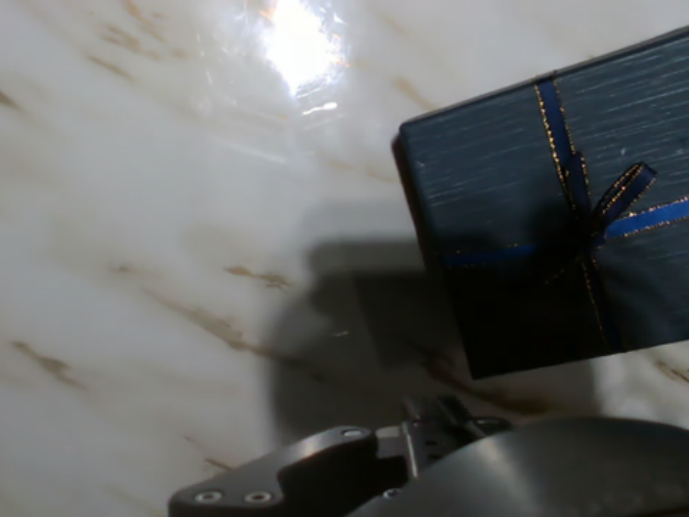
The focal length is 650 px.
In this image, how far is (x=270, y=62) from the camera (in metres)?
0.393

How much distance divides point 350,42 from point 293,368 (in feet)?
0.691

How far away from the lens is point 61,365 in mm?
423

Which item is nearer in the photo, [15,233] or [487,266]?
[487,266]

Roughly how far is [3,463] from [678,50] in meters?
0.470

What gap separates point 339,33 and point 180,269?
0.177 m

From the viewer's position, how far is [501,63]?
0.401 meters

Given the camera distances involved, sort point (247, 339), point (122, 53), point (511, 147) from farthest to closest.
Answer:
point (247, 339)
point (122, 53)
point (511, 147)

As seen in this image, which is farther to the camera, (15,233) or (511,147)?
(15,233)

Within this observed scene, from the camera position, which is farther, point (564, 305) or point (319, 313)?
point (319, 313)

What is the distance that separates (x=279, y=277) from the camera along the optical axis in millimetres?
418

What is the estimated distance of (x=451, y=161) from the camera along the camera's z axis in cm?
34.1

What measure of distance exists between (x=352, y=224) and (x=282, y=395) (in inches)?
4.91

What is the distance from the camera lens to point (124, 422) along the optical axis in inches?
17.04

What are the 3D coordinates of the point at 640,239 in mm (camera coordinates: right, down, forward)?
(149, -10, 333)

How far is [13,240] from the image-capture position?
405 mm

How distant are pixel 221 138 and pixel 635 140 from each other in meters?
0.231

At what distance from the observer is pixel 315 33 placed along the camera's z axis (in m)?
0.392

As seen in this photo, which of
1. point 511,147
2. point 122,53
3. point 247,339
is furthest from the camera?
point 247,339

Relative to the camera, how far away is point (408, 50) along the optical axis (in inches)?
15.61

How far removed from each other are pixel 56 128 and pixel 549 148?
287 mm

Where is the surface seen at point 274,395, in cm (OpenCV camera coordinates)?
(-4.7, 9.2, 43.4)

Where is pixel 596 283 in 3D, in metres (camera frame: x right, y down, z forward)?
(0.131, 0.013, 0.343)
